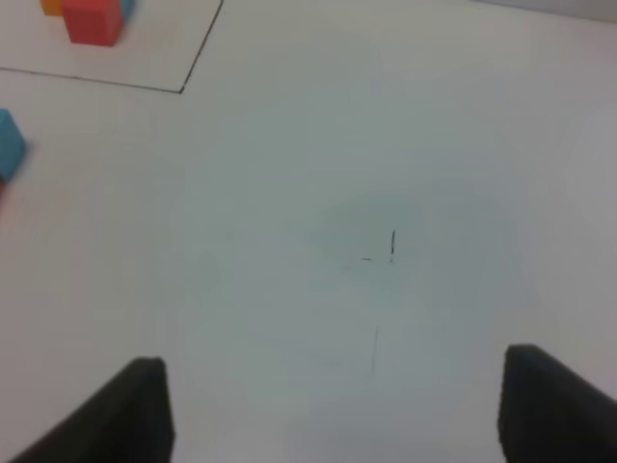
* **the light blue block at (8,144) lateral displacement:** Left 21 centimetres.
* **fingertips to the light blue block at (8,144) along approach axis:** 34 centimetres.
